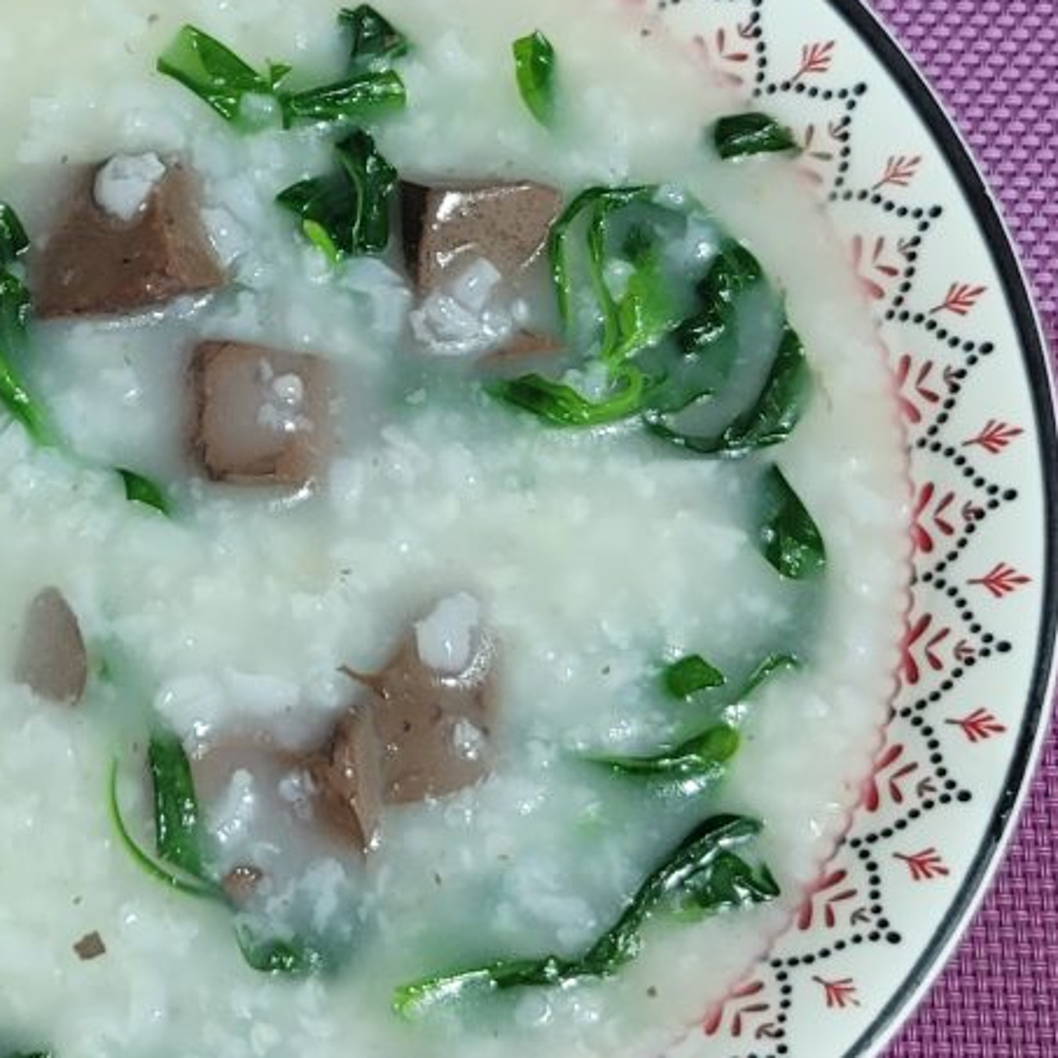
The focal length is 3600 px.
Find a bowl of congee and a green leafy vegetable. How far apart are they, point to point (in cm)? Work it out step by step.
Bowl of congee: at (211, 536), depth ≈ 47.1 cm
Green leafy vegetable: at (655, 900), depth ≈ 44.8 cm
Gap across the image ≈ 7.0 cm
Depth gap = 47.1 - 44.8 = 2.3 cm
Straight-line distance = √(gap across the image² + depth gap²) = √(7.0² + 2.3²) = 7.4 cm
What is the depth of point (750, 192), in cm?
47.5
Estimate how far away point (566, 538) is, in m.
0.47
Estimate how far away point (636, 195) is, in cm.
47.9
